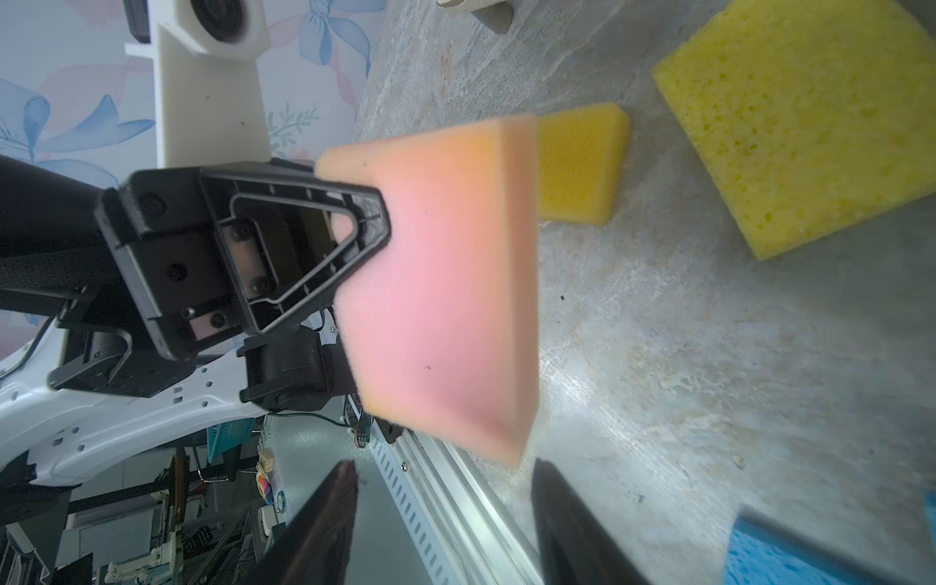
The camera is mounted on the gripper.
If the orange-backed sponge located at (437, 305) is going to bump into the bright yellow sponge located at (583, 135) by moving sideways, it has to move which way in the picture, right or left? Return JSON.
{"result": "right"}

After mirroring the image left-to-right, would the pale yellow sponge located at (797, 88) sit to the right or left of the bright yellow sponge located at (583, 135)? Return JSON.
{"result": "left"}

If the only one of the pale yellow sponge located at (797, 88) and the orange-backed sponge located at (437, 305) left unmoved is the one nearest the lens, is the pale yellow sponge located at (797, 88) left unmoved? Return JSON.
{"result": "no"}

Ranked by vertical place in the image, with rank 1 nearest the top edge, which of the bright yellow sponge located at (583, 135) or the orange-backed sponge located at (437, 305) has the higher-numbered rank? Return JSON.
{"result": "the orange-backed sponge"}

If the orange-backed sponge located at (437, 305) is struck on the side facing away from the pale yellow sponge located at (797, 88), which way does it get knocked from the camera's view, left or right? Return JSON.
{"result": "right"}

